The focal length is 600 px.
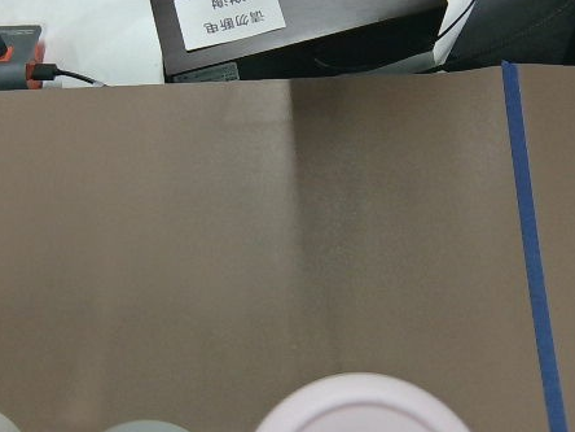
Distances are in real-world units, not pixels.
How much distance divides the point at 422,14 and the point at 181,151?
22.0 cm

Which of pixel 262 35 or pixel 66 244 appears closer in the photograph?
pixel 66 244

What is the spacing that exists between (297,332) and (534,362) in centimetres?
13.9

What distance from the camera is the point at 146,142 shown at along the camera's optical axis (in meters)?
0.399

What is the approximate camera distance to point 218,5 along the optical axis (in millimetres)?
467

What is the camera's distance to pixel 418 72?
0.514 metres

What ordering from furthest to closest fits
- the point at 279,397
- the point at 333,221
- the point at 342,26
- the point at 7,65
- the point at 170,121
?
the point at 7,65 → the point at 342,26 → the point at 170,121 → the point at 333,221 → the point at 279,397

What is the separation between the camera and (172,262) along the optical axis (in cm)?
37.6

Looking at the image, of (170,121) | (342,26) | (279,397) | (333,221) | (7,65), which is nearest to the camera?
(279,397)

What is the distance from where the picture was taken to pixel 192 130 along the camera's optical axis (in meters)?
0.400

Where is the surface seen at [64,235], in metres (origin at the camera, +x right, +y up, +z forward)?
(-0.141, -0.012, 0.384)

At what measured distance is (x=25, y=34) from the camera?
522mm

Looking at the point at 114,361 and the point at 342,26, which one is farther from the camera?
the point at 342,26

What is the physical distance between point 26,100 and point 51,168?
2.16 inches

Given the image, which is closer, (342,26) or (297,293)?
(297,293)

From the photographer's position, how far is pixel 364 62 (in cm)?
50.0

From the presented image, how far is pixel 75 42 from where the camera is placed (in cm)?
54.2

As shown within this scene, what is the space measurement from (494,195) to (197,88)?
0.209m

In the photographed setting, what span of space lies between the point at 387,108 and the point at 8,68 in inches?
12.67

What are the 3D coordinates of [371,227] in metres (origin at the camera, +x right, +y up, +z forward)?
(0.052, -0.007, 0.375)

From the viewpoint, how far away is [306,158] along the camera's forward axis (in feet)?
1.280

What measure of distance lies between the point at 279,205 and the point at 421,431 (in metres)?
0.250

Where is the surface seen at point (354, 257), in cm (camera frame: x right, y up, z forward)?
(4.1, -2.6, 37.1)
